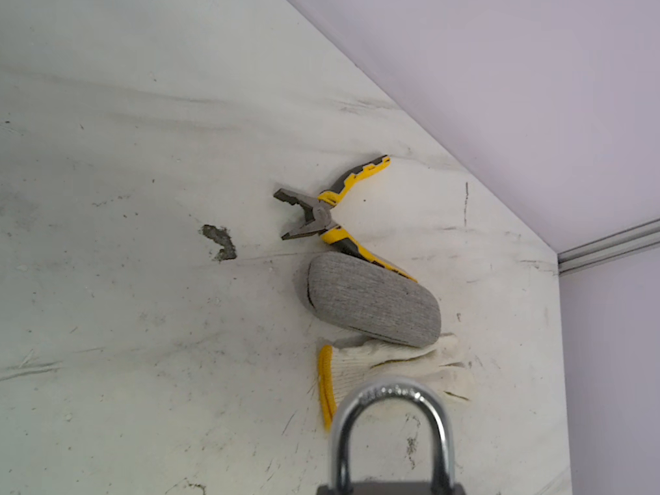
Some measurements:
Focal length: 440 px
Say someone nudges the glove straight away from the middle of the picture. Would it slide right or left?
Right
If the glove is ranked as less distant from the camera than the padlock shackle, is that ranking wrong or correct?
Wrong
